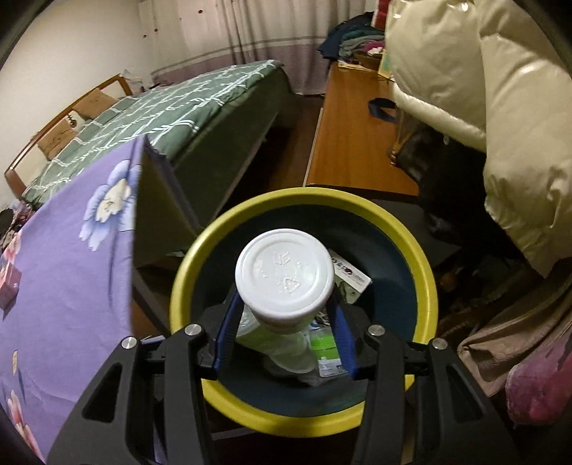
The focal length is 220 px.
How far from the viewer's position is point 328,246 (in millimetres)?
276

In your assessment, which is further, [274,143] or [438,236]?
[274,143]

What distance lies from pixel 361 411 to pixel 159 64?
12.156 feet

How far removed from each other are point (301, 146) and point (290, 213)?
4.887 ft

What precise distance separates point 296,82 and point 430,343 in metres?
2.761

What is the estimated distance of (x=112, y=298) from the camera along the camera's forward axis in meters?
0.126

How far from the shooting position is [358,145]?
1.645 ft

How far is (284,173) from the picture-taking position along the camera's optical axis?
1.403m

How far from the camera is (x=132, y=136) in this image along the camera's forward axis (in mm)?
844

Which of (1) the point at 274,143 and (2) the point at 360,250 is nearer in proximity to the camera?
(2) the point at 360,250

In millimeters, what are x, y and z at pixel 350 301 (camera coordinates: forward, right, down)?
(251, 82, 82)

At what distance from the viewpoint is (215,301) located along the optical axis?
22.1cm

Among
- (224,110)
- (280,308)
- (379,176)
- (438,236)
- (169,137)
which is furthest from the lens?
(224,110)

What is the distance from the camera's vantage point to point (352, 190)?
415 mm

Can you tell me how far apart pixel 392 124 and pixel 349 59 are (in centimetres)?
120.7

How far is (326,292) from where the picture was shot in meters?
0.093

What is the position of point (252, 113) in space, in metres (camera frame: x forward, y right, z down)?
(1.115, -0.179, -0.687)

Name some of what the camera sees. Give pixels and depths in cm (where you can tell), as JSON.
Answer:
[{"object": "bin", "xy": [425, 272], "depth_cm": 16.1}, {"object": "green-labelled wrapper", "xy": [325, 352]}, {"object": "white printed carton", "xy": [352, 277], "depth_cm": 25.0}]
